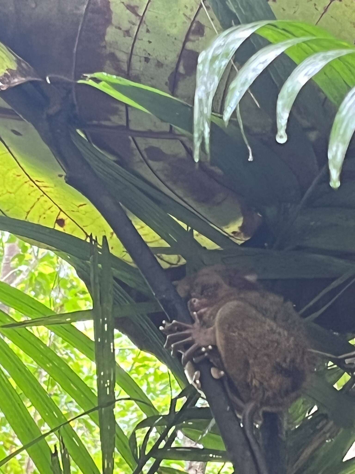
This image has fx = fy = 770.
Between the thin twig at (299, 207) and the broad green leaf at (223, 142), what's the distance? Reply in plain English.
From the thin twig at (299, 207) to the broad green leaf at (223, 142) it is 2.8 inches.

